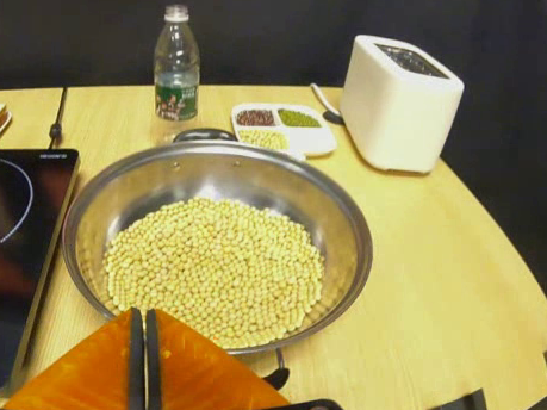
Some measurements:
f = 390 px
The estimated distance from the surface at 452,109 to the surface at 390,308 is 0.30 m.
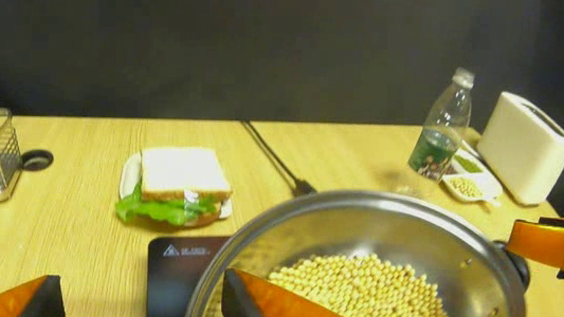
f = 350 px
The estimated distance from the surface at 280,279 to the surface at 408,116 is 0.69 m.
